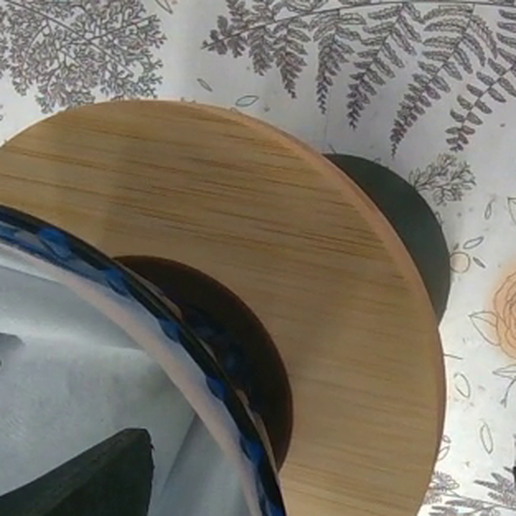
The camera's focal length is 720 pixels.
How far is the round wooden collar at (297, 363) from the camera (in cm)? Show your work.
Actual span ≈ 10.1 cm
Opposite edges: (97, 106), (414, 514)
Span in pixels = √((414 − 97)² + (514 − 106)²) = 517 px
Depth = focal length × actual span / span in pixels = 720 × 10.1 / 517 = 14.1 cm
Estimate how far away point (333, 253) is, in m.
0.133
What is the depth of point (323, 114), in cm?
26.6
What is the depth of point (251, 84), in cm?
26.9
